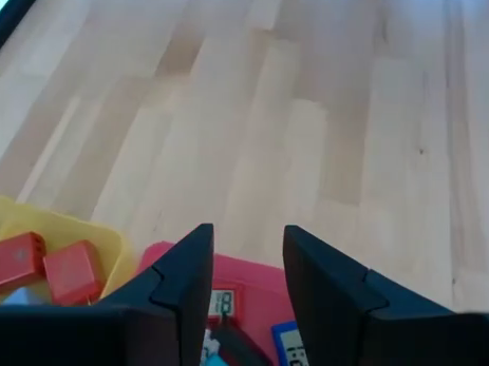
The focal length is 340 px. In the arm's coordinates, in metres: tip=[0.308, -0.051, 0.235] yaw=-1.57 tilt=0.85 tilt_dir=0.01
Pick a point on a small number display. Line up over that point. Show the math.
Small number display: at (223, 302)
Spot straight below the gripper: (231, 322)
Gap right in the picture ≈ -0.006 m
Gap up in the picture ≈ 0.019 m
Picture right, in the arm's axes = (cos(yaw), sin(yaw)) = (cos(-1.57), sin(-1.57)) = (0.001, -1.000)
Picture up, in the arm's axes = (-sin(yaw), cos(yaw)) = (1.000, 0.001)
Move = gap right · picture right + gap up · picture up = -0.006 · (0.001, -1.000) + 0.019 · (1.000, 0.001) = (0.019, 0.006) m
New position = tip + move = (0.308, -0.051) + (0.019, 0.006) = (0.327, -0.045) m
Length of the move = √(0.019² + 0.006²) = 0.01992 m
Already lined up (within 0.02 m)? 0.01992 < 0.02, so yes
